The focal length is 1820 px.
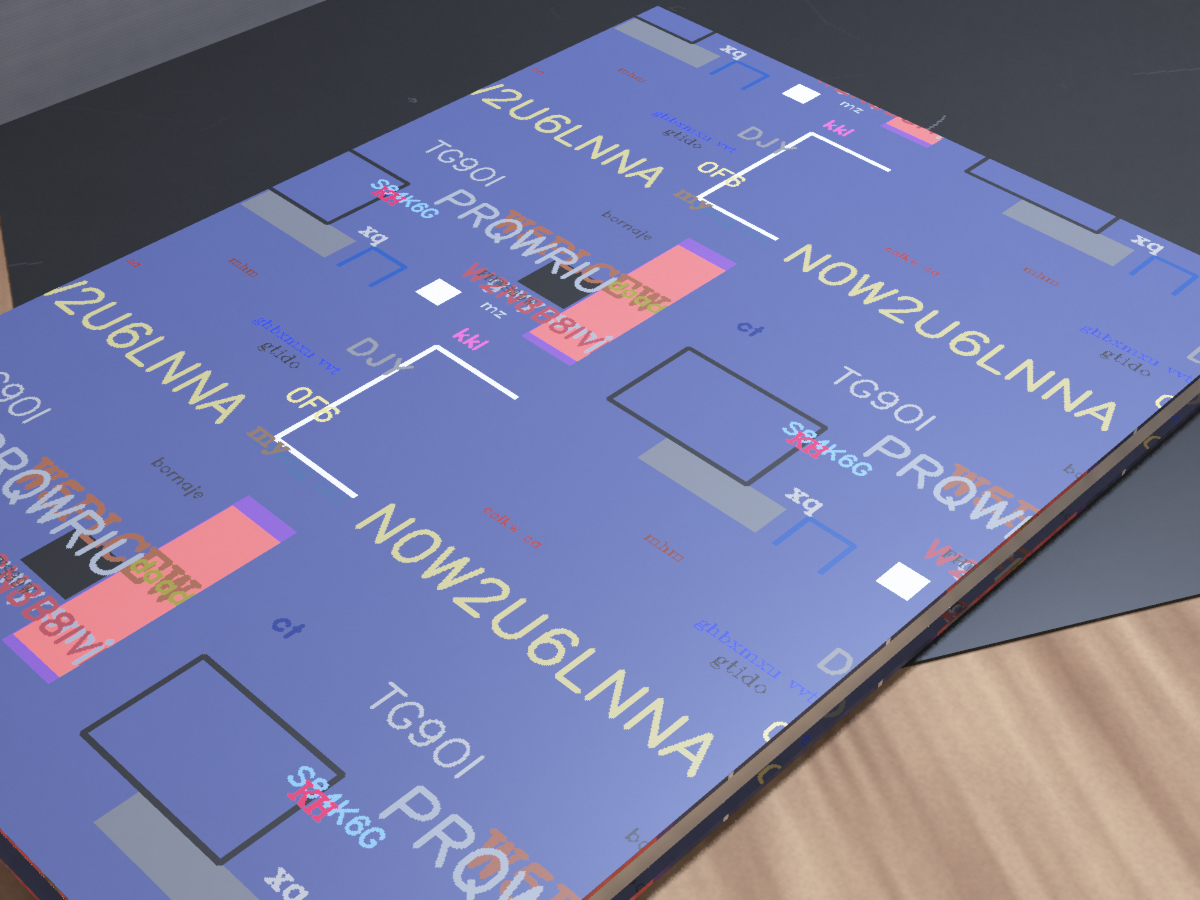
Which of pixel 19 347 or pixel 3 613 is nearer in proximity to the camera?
pixel 3 613

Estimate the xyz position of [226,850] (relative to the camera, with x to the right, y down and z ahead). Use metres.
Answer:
(-0.042, 0.045, 0.204)

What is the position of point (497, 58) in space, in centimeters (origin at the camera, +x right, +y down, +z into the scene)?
(-2.1, -7.8, 36.3)

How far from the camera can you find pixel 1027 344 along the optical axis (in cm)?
28.0

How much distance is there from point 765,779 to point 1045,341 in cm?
9.4

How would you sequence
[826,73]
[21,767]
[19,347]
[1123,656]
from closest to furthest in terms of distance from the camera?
[21,767] → [1123,656] → [19,347] → [826,73]

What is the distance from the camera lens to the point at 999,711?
23.6cm

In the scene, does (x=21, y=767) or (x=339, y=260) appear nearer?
(x=21, y=767)

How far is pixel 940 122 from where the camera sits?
0.349 metres

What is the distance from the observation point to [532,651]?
229mm

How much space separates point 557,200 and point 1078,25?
13.8 centimetres

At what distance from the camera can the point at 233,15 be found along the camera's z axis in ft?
1.198

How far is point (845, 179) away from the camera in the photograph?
315 mm

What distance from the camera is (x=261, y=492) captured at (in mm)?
250

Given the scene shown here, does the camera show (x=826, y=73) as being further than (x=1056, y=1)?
No

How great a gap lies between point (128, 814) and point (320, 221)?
0.123 metres

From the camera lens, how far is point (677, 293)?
28.8cm

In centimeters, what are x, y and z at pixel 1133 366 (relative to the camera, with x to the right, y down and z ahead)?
(8.1, -1.3, 27.7)

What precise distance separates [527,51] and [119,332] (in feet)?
0.406

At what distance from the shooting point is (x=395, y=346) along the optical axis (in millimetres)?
276

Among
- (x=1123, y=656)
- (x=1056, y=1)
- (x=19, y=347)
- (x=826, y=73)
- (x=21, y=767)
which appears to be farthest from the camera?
(x=1056, y=1)

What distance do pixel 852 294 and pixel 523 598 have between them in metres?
0.086

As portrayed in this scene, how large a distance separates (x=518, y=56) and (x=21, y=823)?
20.5 cm
